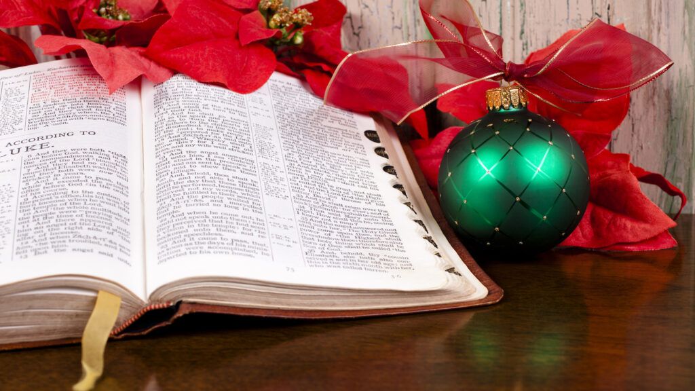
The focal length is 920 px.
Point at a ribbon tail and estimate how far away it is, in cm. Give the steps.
Pixel: (406, 76)
Opposite edges: (326, 91), (501, 64)
Size in the image = √((501 - 326)² + (91 - 64)²) = 177 px
Physical size ≈ 9.9 cm
Depth = focal length × physical size / size in the image = 920 × 9.9 / 177 = 51.5 cm
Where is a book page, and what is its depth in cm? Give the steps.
Pixel: (271, 192)
Opposite edges: (144, 142), (449, 275)
Size in the image = √((449 - 144)² + (275 - 142)²) = 333 px
Physical size ≈ 17.0 cm
Depth = focal length × physical size / size in the image = 920 × 17.0 / 333 = 47.0 cm
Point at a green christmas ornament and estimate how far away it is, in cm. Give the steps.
Pixel: (514, 178)
Opposite edges: (495, 88), (527, 251)
Size in the image = √((527 - 495)² + (251 - 88)²) = 166 px
Physical size ≈ 8.4 cm
Depth = focal length × physical size / size in the image = 920 × 8.4 / 166 = 46.6 cm
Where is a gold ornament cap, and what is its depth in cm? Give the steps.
Pixel: (505, 98)
Opposite edges: (486, 99), (527, 96)
Size in the image = √((527 - 486)² + (99 - 96)²) = 41 px
Physical size ≈ 2.2 cm
Depth = focal length × physical size / size in the image = 920 × 2.2 / 41 = 49.4 cm
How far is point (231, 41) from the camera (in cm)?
54.2
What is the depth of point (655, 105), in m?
0.550
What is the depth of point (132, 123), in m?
0.495
